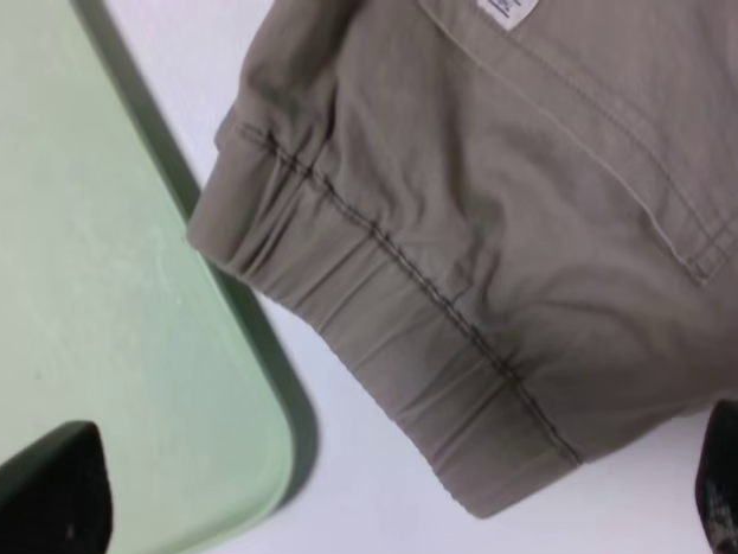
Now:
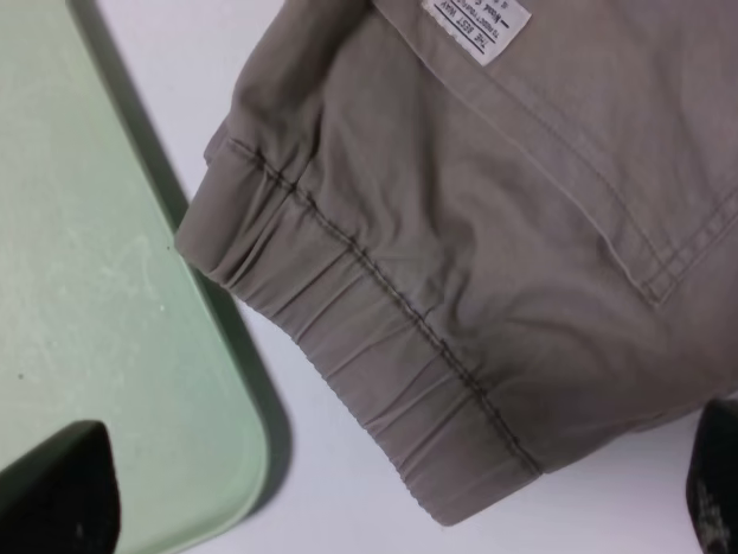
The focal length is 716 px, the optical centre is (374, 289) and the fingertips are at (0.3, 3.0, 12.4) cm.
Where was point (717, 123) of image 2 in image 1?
out of view
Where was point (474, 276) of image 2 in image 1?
[505, 257]
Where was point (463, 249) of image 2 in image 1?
[492, 229]
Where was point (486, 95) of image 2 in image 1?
[512, 62]
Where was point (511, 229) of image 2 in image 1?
[543, 206]
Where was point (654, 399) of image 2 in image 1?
[702, 382]
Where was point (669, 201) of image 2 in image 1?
[717, 169]
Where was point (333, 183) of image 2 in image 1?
[351, 165]
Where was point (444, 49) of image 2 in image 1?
[466, 14]
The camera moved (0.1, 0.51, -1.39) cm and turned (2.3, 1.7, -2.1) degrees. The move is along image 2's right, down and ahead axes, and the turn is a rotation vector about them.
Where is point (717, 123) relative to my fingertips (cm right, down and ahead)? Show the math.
Same point in image 1: out of view, so can't triangulate
Depth by eye ≈ 24.1 cm
Right of the camera ≈ 11.4 cm
Down from the camera ≈ -5.5 cm
From the fingertips = (right, down, depth) - fingertips = (11.4, -5.5, 24.1) - (0.3, 3.0, 12.4) = (11.1, -8.5, 11.7) cm
Between the fingers? no
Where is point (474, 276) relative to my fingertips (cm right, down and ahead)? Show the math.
Same point in image 1: (505, 257)
Lens distortion: small
Corrected for the turn = (505, 257) rotated by (-2.3, -1.7, 2.1) degrees = (484, 290)
Shift in y = 290 - 276 = 14 px
Pixels from centre = 290 - 289 = 1 px
Depth = (focal length · move down - pixels from centre · move ahead) / shift = (716 · 0.51 - 1 · (-1.39)) / 14 = (365.16 - (-1.39)) / 14 = 366.55 / 14 = 26.2 cm
Right of the camera = (x - centre x) · depth / focal length = (474 - 374) · 26.2 / 716 = 3.7 cm
Down from the camera = (y - centre y) · depth / focal length = (276 - 289) · 26.2 / 716 = -0.5 cm
From the fingertips = (right, down, depth) - fingertips = (3.7, -0.5, 26.2) - (0.3, 3.0, 12.4) = (3.4, -3.5, 13.8) cm
Between the fingers? no
